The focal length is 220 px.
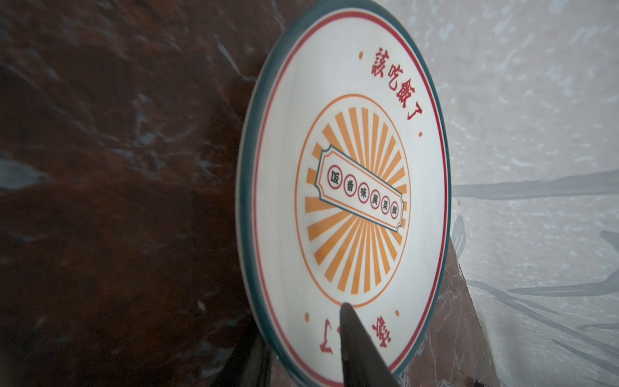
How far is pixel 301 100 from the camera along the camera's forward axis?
96 mm

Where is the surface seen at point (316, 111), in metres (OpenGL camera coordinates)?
(0.004, 0.037, -0.104)

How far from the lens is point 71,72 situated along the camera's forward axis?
0.194ft

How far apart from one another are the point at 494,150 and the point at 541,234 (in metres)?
0.125

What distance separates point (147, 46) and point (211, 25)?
25mm

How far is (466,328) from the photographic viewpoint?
32.2 centimetres

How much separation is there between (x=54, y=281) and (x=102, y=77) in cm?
5.4

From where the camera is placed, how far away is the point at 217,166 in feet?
0.277

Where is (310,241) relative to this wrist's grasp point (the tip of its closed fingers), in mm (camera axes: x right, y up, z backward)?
(1, 28, -10)

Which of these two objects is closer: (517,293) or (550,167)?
(550,167)

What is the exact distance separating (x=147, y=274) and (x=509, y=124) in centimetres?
27.8

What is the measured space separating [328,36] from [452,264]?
29.2 centimetres

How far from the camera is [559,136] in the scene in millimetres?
183

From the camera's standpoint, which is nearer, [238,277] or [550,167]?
[238,277]

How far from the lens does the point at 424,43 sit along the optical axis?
189 millimetres

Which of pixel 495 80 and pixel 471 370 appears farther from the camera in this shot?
pixel 471 370

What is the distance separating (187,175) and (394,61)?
13.4 cm

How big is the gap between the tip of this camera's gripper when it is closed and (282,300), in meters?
0.017

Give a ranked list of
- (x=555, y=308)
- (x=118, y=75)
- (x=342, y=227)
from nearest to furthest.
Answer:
1. (x=118, y=75)
2. (x=342, y=227)
3. (x=555, y=308)

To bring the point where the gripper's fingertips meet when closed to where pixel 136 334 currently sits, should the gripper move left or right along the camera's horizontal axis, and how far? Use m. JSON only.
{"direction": "left", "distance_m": 0.054}

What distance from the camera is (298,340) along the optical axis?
89 millimetres

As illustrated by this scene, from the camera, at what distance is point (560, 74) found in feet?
0.520

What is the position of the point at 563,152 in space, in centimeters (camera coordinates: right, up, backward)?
(22.3, 3.3, -18.8)

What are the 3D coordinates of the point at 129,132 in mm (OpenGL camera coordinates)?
(-55, 17, -67)

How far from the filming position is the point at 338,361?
10.7 cm

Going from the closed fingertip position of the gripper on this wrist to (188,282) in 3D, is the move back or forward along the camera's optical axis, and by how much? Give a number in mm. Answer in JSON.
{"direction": "back", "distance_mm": 18}

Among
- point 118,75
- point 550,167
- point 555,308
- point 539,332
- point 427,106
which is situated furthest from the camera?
point 539,332
